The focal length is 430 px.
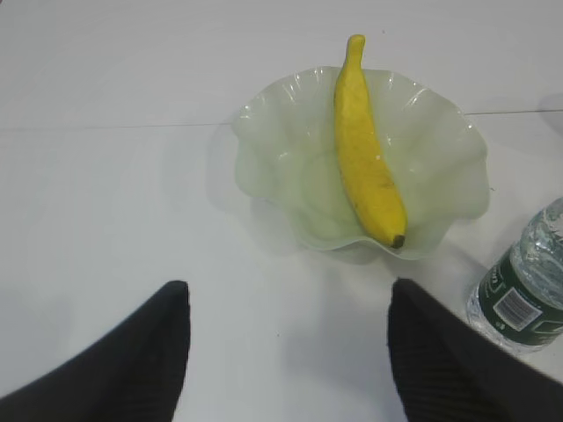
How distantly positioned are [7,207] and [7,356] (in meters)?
0.136

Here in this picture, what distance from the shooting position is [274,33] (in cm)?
56.5

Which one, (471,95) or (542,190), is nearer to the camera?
(542,190)

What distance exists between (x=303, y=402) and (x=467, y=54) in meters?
0.468

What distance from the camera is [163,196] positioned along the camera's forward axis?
0.395 metres

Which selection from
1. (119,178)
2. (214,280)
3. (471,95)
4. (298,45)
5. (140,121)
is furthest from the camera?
(298,45)

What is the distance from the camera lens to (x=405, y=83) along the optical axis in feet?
1.397

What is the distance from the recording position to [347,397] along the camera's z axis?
0.294m

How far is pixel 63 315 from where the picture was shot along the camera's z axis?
0.323 m

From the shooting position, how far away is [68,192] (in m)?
0.393

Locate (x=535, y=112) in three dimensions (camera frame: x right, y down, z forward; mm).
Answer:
(285, -95, 491)

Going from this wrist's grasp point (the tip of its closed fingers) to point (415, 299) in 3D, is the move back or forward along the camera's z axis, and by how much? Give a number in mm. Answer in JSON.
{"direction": "back", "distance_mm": 18}

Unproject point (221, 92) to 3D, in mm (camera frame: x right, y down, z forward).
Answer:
(-68, -117, 488)

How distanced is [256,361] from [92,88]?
35.1 centimetres

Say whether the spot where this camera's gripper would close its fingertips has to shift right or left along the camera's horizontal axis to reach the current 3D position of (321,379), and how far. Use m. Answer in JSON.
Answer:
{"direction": "right", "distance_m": 0.025}

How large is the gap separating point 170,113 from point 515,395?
442mm

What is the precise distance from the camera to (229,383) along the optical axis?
29.8 cm

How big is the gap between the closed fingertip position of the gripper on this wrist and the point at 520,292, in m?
0.202

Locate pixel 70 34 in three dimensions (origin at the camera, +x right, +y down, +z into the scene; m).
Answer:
(-0.262, -0.201, 0.542)

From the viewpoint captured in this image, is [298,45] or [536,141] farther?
[298,45]

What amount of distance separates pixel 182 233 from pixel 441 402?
12.16 inches

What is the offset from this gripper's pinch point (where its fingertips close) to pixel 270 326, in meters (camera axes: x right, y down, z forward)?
(-0.011, 0.066, 0.203)

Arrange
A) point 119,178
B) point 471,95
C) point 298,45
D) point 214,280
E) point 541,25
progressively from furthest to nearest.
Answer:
point 541,25 → point 298,45 → point 471,95 → point 119,178 → point 214,280

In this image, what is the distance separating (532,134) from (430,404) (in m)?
0.460

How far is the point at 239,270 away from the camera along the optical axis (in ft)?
1.153

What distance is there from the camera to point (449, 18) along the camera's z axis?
607mm
